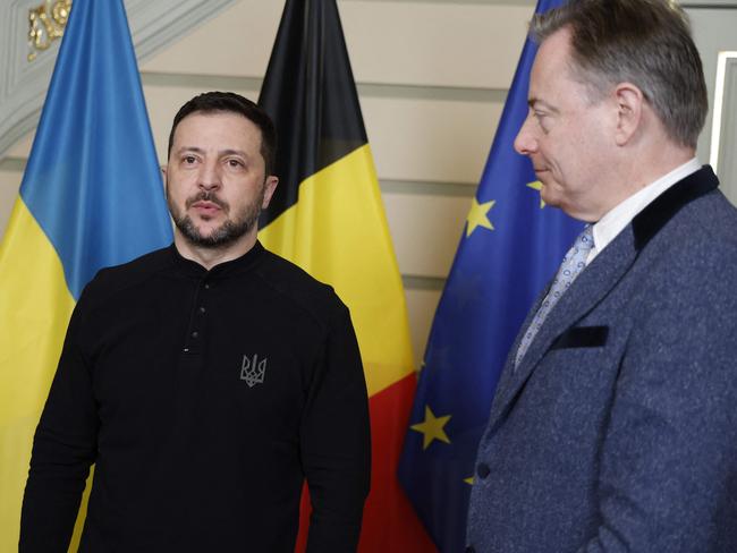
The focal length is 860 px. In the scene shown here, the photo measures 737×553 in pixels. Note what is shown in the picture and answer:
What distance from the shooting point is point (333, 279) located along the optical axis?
2322mm

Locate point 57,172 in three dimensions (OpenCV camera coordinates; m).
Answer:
(-0.80, -0.27, 2.22)

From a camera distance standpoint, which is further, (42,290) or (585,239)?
(42,290)

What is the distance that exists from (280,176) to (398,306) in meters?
0.48

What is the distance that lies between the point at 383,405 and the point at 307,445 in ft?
2.42

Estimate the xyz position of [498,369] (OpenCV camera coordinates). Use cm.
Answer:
(34, 25, 229)

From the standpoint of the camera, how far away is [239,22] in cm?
277

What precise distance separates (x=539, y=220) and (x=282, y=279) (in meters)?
0.88

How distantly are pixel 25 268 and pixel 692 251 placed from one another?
5.57 ft

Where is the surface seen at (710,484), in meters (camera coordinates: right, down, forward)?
(0.38, 0.23, 0.96)

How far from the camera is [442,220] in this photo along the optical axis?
108 inches

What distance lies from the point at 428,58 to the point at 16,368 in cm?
152

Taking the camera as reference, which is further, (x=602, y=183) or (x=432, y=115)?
(x=432, y=115)

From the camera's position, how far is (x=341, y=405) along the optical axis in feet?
5.35

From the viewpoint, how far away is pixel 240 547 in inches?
60.7

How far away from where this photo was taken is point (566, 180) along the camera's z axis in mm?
1217

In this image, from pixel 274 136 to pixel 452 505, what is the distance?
1.09m

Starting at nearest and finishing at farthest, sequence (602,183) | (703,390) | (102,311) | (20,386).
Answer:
(703,390)
(602,183)
(102,311)
(20,386)

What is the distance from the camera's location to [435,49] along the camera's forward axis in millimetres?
2730

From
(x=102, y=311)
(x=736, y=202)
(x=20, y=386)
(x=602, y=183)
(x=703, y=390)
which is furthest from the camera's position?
(x=736, y=202)

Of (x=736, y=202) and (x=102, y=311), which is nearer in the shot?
(x=102, y=311)

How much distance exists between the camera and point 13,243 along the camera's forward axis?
2.18 m

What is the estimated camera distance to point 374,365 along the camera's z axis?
230 cm
